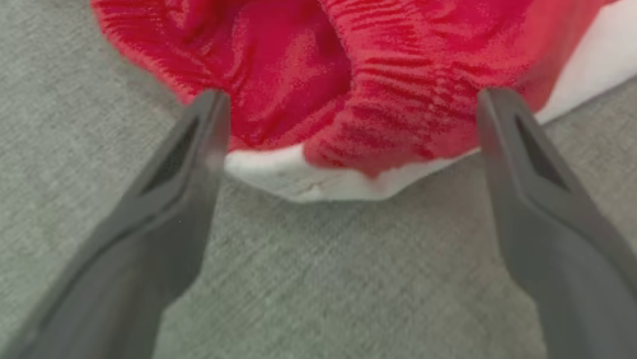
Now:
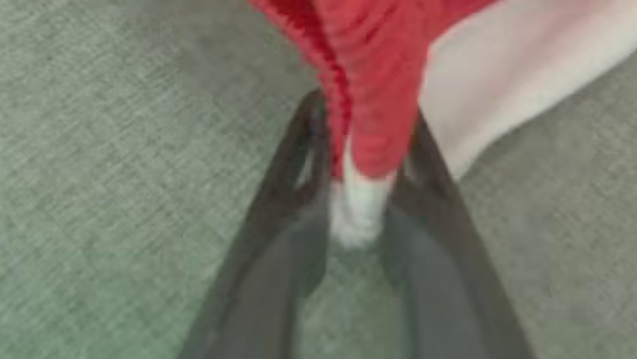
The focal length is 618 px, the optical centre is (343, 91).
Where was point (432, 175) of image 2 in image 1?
on the gripper
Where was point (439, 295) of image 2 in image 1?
moved
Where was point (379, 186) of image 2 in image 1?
moved
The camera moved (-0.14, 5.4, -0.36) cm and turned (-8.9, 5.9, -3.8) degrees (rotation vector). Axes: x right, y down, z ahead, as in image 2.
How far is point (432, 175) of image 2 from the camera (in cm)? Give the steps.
Match in image 1: it moves with the camera, so can't triangulate
Estimated depth ≈ 8.5 cm
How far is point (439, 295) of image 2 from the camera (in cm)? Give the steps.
Match in image 1: it moved, so can't triangulate
Estimated depth ≈ 7.0 cm
